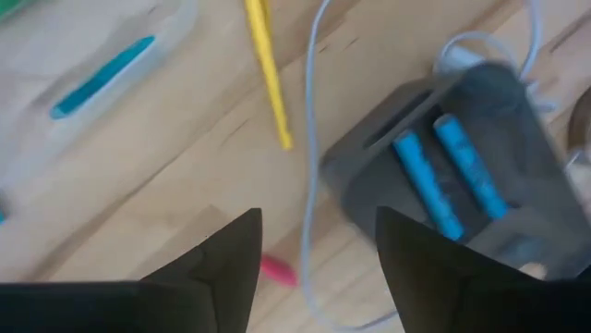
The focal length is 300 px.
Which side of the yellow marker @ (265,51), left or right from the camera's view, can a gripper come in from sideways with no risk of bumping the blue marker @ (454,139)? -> Left.
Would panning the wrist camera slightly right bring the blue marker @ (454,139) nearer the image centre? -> Yes.
